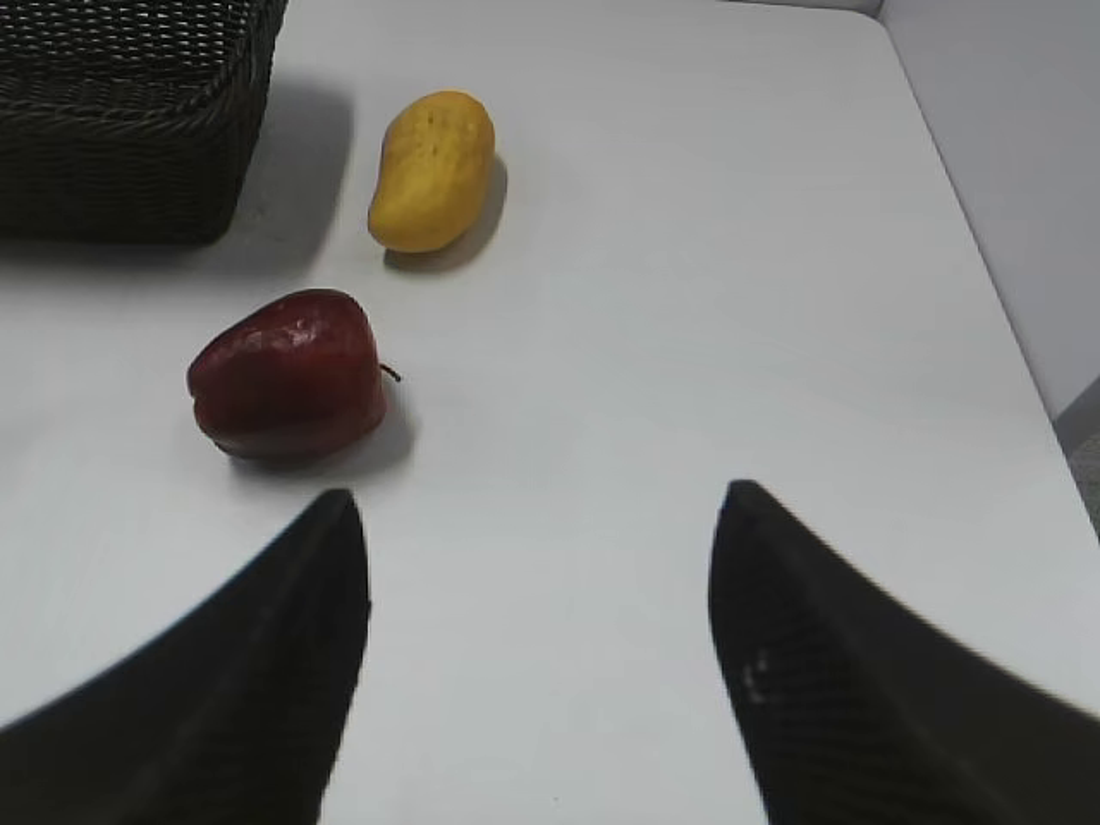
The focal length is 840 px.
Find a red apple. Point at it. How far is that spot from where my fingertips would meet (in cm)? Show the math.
Where the fingertips would meet: pixel (545, 558), depth ≈ 12.1 cm
Red apple: pixel (284, 387), depth ≈ 33.7 cm
Ahead = object depth - fingertip depth = 33.7 - 12.1 = 21.6 cm
Right of the fingertips ≈ -10.6 cm
Down from the fingertips ≈ -2.3 cm
Straight-line distance = sqrt(ahead^2 + right^2 + down^2) = sqrt(21.6^2 + (-10.6)^2 + (-2.3)^2) = 24.2 cm
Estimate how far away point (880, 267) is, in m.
0.49
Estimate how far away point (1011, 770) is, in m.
0.06
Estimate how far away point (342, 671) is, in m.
0.11
